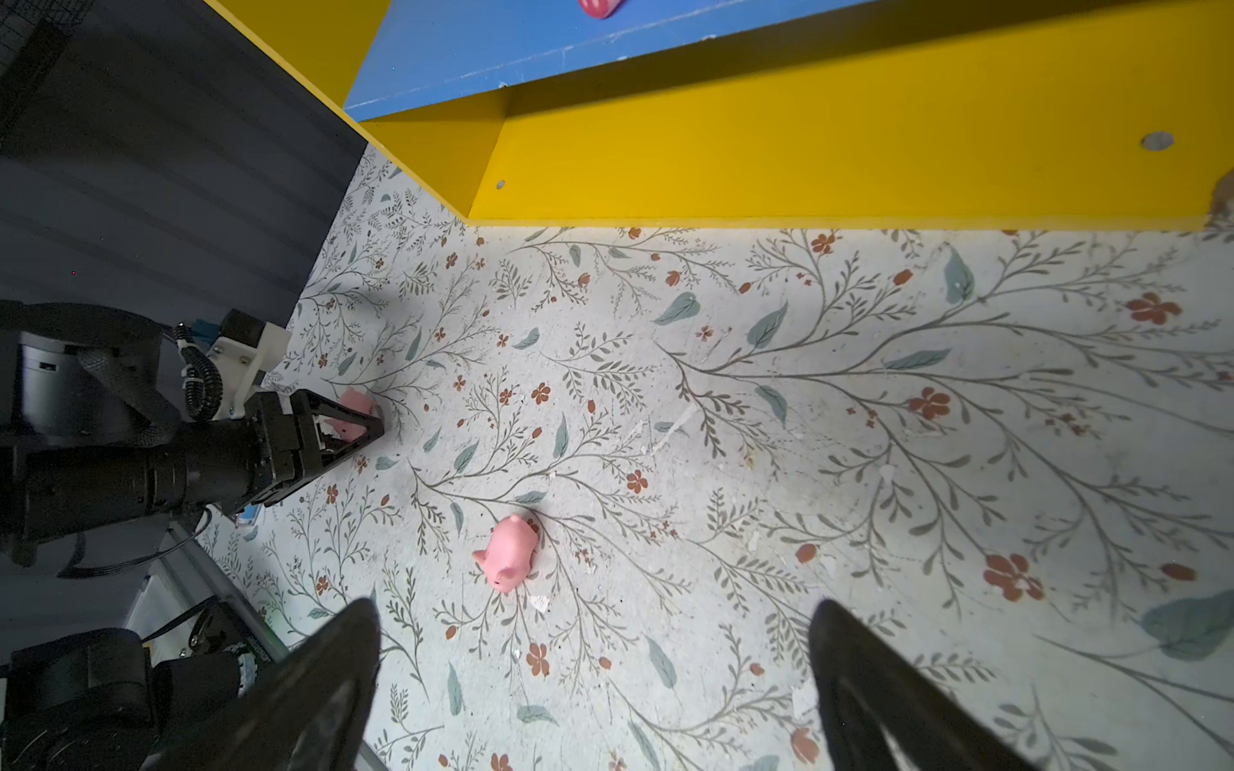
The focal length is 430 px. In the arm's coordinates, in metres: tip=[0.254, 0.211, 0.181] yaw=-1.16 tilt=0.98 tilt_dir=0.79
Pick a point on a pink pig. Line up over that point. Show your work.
Pink pig: pixel (503, 560)
Going straight down, the gripper lands at: (742, 594)
Offset right in the picture: about -0.145 m
Offset up in the picture: about 0.018 m
Picture right, in the arm's axes = (cos(yaw), sin(yaw)) = (cos(-1.16), sin(-1.16)) = (0.399, -0.917)
Picture up, in the arm's axes = (-sin(yaw), cos(yaw)) = (0.917, 0.399)
Move = offset right * picture right + offset up * picture up = -0.145 * (0.399, -0.917) + 0.018 * (0.917, 0.399) = (-0.041, 0.140) m
Goal = tip + move = (0.254, 0.211) + (-0.041, 0.140) = (0.213, 0.351) m
Distance to move = sqrt((-0.041)^2 + 0.140^2) = 0.146 m
Lined up to begin with (within 0.02 m)? 0.146 >= 0.02, so no
